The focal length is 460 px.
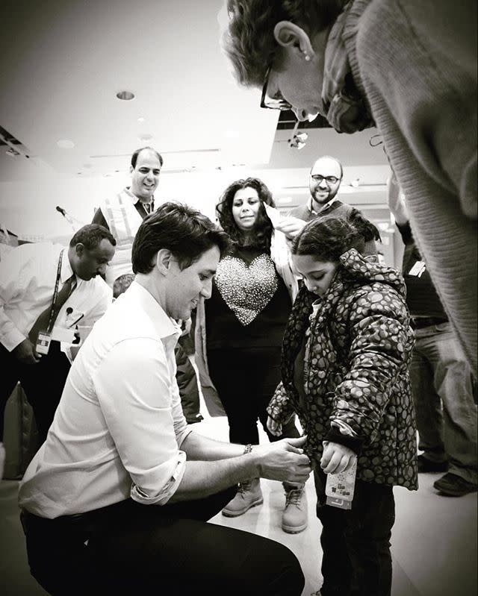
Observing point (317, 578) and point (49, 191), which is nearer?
point (317, 578)

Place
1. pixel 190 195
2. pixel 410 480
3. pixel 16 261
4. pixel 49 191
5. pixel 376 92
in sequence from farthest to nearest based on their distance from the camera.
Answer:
pixel 190 195 → pixel 49 191 → pixel 16 261 → pixel 410 480 → pixel 376 92

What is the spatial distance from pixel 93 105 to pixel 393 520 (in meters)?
2.48

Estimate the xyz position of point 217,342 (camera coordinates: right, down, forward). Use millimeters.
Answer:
(-95, 196, 2041)

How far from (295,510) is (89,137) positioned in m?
2.59

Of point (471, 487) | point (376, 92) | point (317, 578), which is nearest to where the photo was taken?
point (376, 92)

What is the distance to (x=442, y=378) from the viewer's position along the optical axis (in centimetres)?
126

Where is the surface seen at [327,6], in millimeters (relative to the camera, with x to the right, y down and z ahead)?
(114, -375, 588)

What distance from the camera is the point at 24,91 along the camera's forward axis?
186 centimetres

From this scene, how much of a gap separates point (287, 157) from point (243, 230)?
2974 mm

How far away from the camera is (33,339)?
2107 millimetres

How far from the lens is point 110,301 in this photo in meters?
2.34

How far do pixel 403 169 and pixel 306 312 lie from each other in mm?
1023

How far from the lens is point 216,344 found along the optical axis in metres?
2.04

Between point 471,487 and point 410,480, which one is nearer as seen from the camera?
point 471,487

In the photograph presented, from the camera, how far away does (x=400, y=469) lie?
122 centimetres

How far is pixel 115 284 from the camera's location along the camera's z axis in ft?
7.35

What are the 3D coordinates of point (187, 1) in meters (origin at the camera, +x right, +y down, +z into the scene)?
(-0.17, -1.00, 1.55)

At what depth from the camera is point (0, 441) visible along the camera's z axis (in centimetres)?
220

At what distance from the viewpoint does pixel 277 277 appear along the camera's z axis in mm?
2049

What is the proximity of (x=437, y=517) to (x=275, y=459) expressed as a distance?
25.9 inches

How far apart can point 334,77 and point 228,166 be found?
153 inches
